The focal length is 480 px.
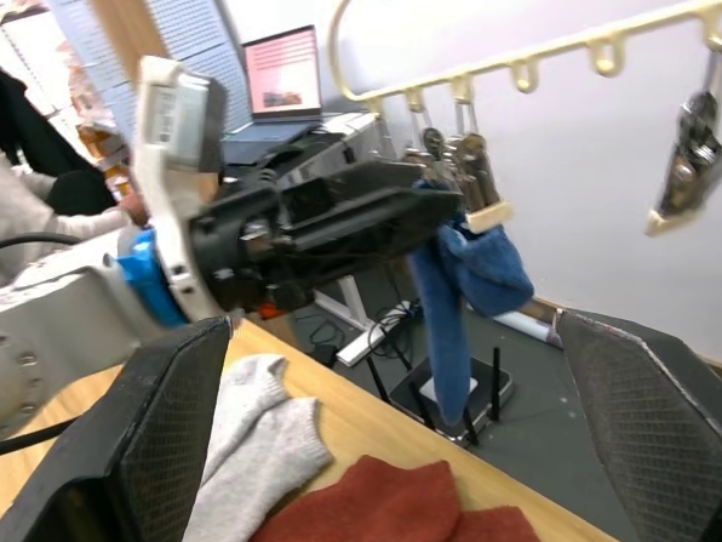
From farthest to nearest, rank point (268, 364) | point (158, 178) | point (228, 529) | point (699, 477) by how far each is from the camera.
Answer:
point (268, 364), point (228, 529), point (158, 178), point (699, 477)

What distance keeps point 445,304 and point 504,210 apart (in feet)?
0.228

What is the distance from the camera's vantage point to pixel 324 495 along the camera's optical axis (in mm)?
327

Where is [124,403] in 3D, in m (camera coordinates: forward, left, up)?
(0.066, 0.034, -0.019)

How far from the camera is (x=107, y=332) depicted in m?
0.207

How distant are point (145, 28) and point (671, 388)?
53.4 cm

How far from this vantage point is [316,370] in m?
0.455

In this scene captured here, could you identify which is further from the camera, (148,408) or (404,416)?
(404,416)

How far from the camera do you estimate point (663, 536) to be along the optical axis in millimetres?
70

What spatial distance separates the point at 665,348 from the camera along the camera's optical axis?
7.6 cm

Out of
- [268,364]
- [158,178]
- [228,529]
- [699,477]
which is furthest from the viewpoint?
[268,364]

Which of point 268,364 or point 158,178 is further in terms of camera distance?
point 268,364

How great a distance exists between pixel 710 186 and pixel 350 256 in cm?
13.1

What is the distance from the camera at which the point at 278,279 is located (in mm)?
200

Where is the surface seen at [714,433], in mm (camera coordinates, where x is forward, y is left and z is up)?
(61, -46, -21)

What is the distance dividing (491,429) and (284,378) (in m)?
0.746

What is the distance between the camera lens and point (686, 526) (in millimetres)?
66

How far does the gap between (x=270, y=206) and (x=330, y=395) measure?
26.2cm

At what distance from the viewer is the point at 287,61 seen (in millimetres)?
1312

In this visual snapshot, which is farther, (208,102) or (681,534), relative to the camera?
(208,102)

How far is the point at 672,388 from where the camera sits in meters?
0.068

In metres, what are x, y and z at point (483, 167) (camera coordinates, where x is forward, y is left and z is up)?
(0.216, -0.056, 0.047)

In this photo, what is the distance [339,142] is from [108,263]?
0.974 m
